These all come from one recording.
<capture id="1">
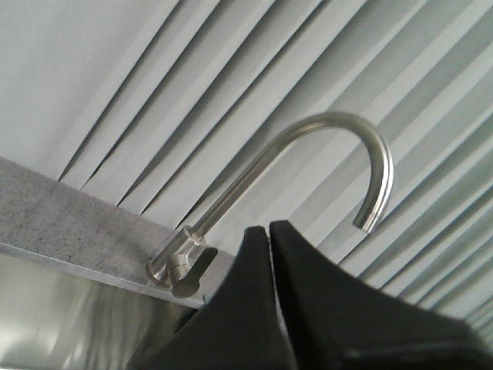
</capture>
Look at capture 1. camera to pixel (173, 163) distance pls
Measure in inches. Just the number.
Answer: 25.1
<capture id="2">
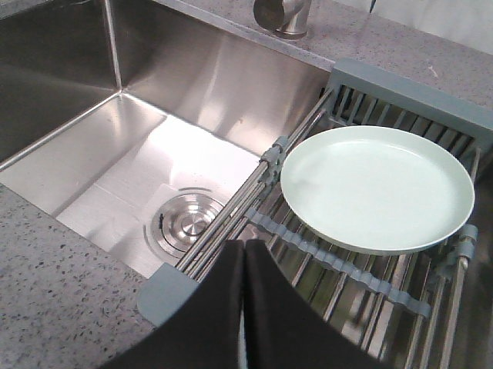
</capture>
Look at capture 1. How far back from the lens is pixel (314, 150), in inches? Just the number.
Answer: 27.2
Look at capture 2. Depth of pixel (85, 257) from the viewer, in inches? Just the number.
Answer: 9.7
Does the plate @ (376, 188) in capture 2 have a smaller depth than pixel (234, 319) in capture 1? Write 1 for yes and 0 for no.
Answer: 0
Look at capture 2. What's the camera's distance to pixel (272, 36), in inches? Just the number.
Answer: 19.0
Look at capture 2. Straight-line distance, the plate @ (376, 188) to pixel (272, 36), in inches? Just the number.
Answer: 9.3
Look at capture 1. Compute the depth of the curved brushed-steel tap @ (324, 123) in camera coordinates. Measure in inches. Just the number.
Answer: 17.9
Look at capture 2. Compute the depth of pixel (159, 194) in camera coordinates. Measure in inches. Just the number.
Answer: 21.2
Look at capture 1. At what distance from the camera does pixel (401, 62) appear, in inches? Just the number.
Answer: 25.8
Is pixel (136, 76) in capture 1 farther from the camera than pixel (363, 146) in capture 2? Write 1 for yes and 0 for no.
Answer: 1
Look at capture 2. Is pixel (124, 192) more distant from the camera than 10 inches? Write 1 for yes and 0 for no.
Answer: 1
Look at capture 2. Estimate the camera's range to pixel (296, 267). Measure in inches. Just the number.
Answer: 13.8
